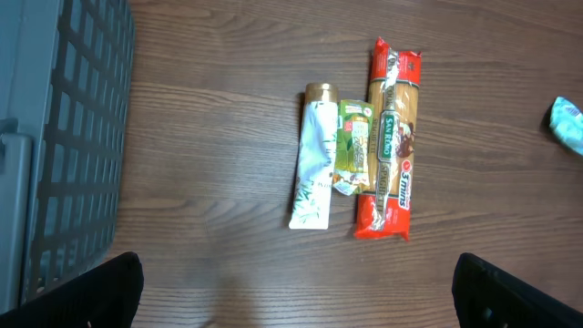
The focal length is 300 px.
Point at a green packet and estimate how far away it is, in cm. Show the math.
Location: (351, 182)
Opposite edges: (350, 194), (355, 100)
Span in pixels = √((355 - 350)² + (194 - 100)²) = 94 px
Real span ≈ 13.8 cm
Depth = focal length × real span / span in pixels = 300 × 13.8 / 94 = 44.0 cm
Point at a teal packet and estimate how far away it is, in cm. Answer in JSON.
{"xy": [566, 113], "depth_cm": 54.8}
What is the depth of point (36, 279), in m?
0.181
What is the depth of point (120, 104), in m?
0.353
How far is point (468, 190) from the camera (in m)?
0.516
